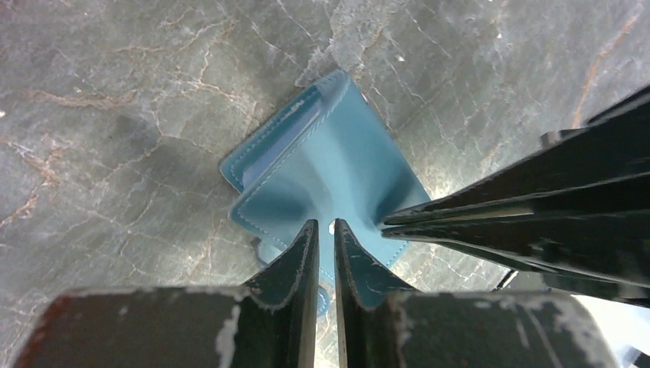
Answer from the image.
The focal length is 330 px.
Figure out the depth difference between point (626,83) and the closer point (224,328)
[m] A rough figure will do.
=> 0.27 metres
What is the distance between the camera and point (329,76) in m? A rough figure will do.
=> 0.16 metres
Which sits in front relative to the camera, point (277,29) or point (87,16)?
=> point (87,16)
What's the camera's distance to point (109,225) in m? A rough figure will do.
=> 0.13 metres
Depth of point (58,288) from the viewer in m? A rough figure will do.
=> 0.13 metres
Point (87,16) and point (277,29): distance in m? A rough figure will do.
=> 0.07 metres
